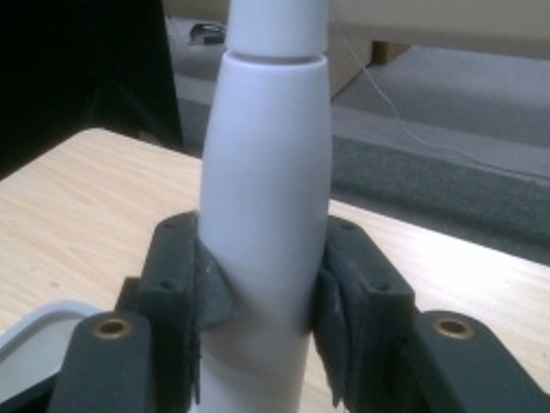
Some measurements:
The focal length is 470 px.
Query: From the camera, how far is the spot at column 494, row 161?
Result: 161.1 cm
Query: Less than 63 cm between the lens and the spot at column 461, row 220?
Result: no
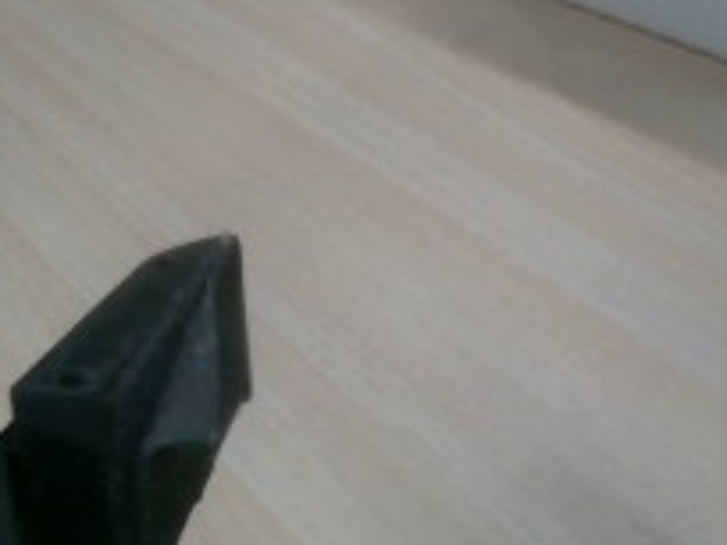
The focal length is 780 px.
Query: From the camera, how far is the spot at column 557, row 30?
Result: 23.6 cm
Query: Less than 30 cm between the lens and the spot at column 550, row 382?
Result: yes
